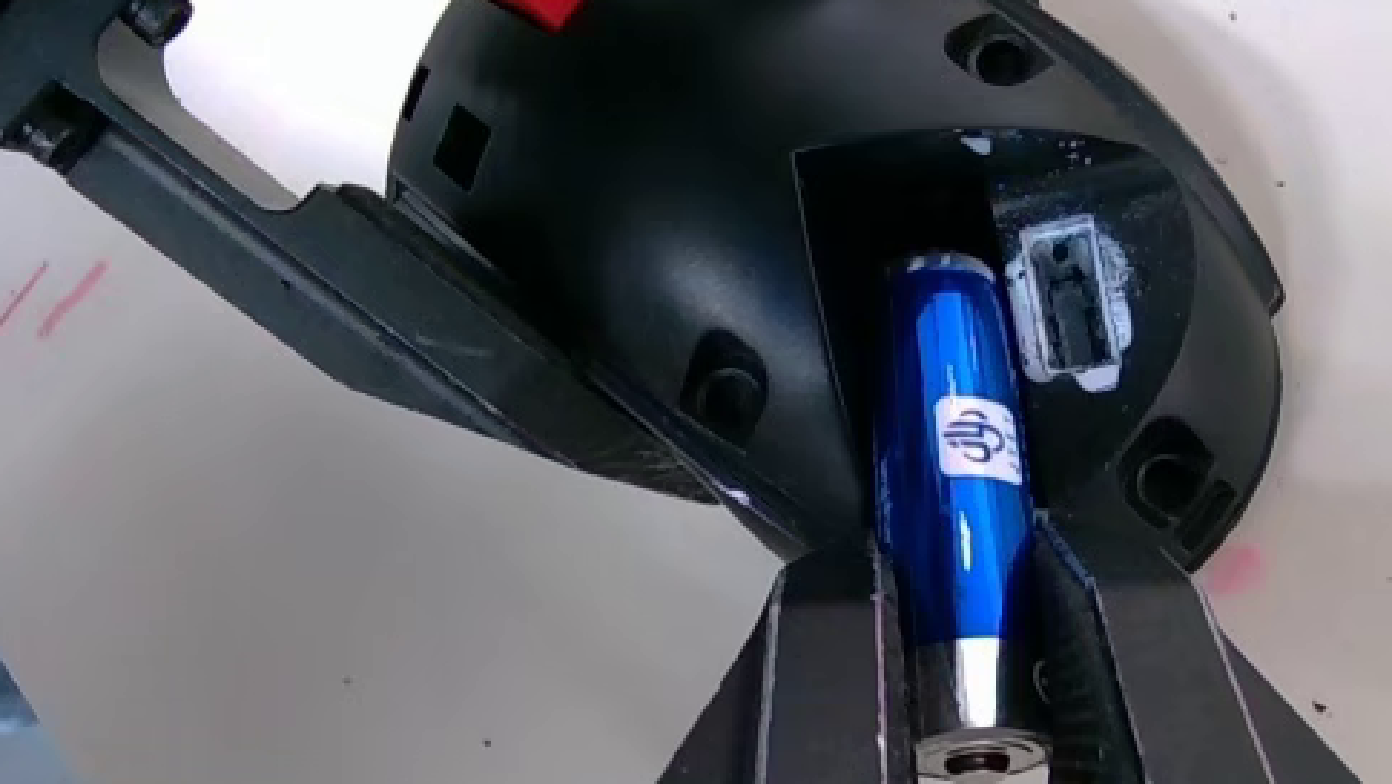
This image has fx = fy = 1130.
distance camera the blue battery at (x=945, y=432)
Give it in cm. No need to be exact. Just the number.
10

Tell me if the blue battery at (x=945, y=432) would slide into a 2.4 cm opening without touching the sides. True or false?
True.

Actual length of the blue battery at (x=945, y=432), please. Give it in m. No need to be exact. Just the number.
0.05

